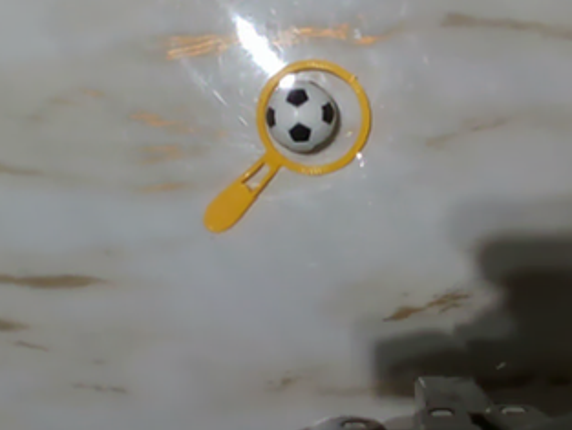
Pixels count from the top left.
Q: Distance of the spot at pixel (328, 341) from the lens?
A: roughly 44.5 centimetres
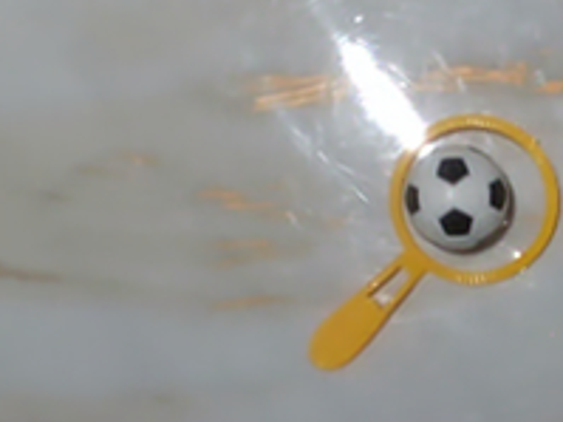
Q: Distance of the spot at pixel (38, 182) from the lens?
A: roughly 47.9 centimetres
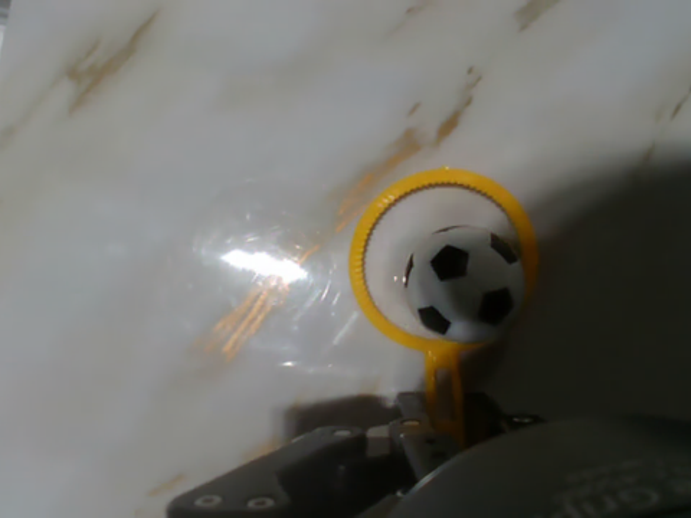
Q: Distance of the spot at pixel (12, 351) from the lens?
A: roughly 21.5 centimetres
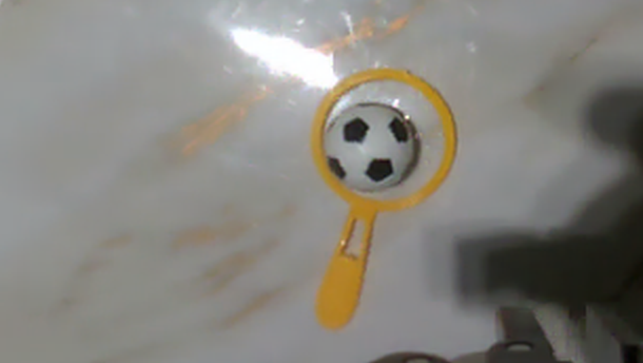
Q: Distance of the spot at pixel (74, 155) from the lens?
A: roughly 41.0 centimetres
